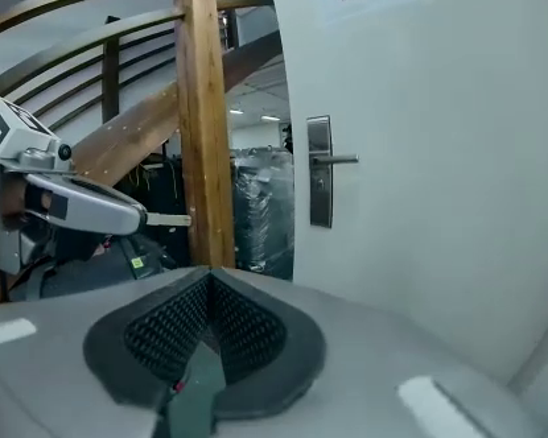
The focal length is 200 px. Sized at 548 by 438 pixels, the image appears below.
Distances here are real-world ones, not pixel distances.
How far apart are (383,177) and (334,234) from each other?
0.741 ft

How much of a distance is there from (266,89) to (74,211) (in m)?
3.914

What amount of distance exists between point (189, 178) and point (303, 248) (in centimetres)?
53.0

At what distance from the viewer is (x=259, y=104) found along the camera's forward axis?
323.7 centimetres

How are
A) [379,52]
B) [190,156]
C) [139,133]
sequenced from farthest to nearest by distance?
[190,156] → [139,133] → [379,52]

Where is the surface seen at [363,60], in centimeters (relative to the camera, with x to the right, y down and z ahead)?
(27.5, -40.8, 44.0)

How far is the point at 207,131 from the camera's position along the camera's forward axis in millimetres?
693

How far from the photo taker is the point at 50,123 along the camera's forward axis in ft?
2.957

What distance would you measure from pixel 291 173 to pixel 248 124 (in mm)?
2124

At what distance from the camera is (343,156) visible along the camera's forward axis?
0.533 metres

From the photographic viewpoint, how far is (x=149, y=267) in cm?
60.1

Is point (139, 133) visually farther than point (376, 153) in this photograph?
Yes

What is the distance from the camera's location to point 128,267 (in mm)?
573

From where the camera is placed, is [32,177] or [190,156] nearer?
[32,177]

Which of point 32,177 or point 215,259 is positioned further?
point 215,259

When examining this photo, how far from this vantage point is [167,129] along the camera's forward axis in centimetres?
68.3

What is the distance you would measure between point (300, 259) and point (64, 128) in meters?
2.149

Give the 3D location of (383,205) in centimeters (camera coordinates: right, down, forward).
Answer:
(30.4, -2.8, 55.3)

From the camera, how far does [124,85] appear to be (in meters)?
1.357

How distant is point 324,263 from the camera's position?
2.324 ft

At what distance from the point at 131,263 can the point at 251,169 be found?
0.900 meters

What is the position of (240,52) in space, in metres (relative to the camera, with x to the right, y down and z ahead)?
(-0.154, -1.054, 0.984)

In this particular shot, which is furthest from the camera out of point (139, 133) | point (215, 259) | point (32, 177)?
point (215, 259)
